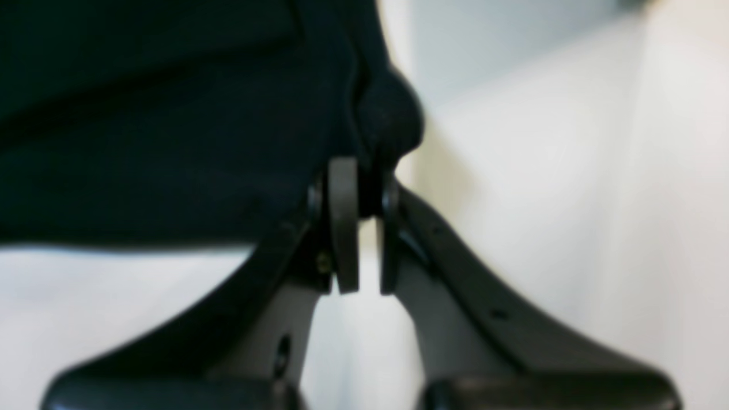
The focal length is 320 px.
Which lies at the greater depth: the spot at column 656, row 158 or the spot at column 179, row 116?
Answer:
spot at column 656, row 158
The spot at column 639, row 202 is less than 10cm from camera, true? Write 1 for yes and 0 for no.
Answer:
0
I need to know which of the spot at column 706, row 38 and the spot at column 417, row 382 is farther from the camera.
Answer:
spot at column 706, row 38
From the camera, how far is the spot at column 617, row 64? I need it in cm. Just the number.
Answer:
18.7
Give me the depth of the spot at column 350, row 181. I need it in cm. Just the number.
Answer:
10.2
